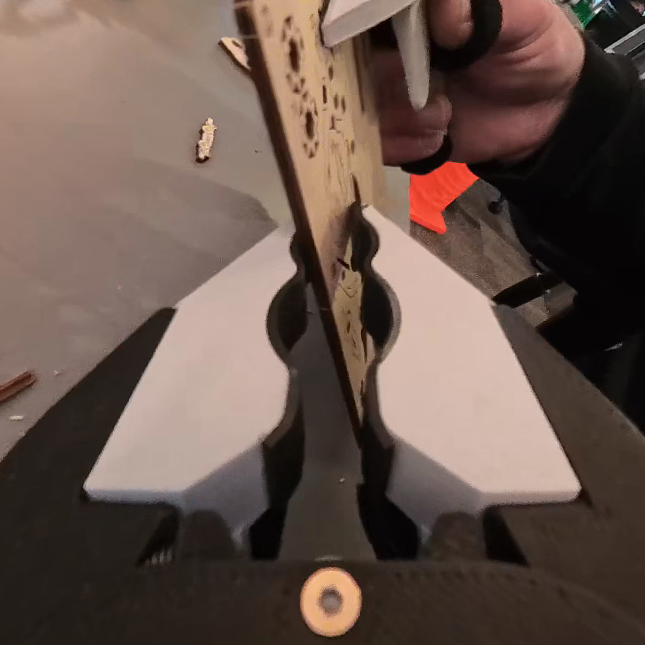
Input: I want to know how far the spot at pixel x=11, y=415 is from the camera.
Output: 15.1 cm
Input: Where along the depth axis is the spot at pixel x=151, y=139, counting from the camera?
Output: 22.7 cm
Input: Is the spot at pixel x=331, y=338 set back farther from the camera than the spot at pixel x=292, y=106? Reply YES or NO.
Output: YES
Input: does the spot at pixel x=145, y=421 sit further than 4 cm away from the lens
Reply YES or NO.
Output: YES
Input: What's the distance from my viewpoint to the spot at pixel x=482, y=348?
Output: 8.5 cm
